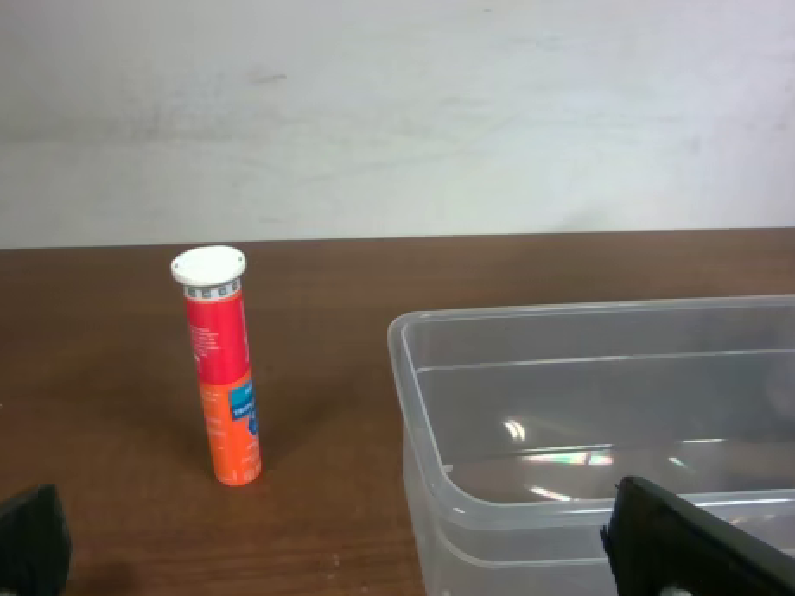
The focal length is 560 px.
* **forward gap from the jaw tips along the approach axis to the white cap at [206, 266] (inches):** 6.9
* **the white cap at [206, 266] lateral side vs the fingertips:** left
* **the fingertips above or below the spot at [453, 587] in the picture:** above
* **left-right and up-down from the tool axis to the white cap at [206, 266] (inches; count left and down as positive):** 2.5, 1.0
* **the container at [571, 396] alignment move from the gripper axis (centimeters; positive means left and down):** -13.2, 11.4
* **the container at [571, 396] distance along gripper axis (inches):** 7.8
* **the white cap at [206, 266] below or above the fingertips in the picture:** above
